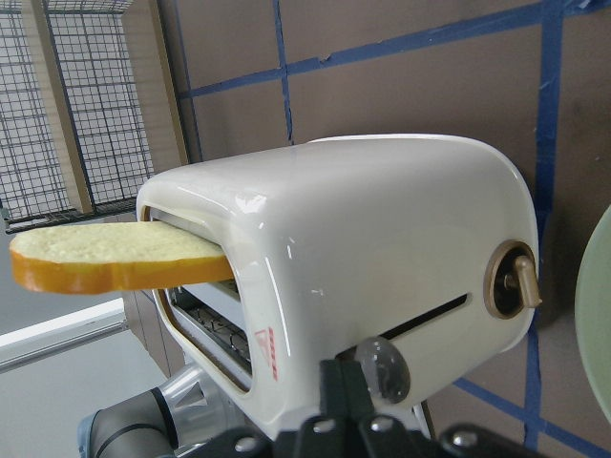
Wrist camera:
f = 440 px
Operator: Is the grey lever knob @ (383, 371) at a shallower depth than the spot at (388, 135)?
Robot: yep
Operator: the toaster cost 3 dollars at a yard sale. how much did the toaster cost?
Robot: 3 dollars
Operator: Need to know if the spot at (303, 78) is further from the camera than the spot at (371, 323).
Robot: yep
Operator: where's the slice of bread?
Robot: sticking out of the toaster slot
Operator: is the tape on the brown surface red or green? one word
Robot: blue
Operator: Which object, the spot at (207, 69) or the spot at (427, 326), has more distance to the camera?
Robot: the spot at (207, 69)
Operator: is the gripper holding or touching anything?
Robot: it's right up by the toaster's lever knob, but i can't tell if it's actually touching it.
